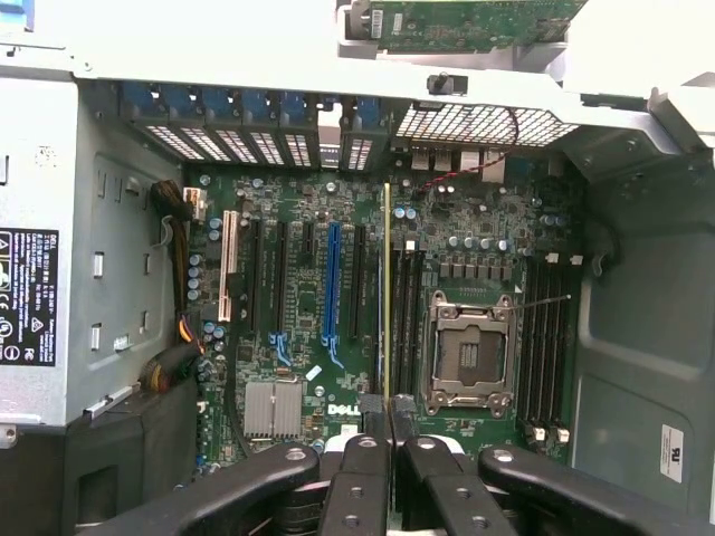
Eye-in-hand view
**I need to know: is the motherboard at 303,336 over 19 cm from the camera? Return a boolean.**
true

**Which one is closer up, the point at 67,276 or the point at 222,283?**
the point at 67,276

**Estimate the distance between the camera and the point at 686,395.**
25.4 cm

**Which is closer to the camera if you compare the point at 216,413 and the point at 545,127?**
the point at 545,127

**Estimate, in the real 3D scene, the distance from the point at 545,127 to the motherboard at 303,336.**
23.1 cm

**Find the depth of the point at 266,134.**
26.0 cm

**How far away from the viewer does the point at 126,371 sit?**
26.9 cm

**Straight-line distance, the point at 266,134 to the point at 222,283?**
12.7 cm

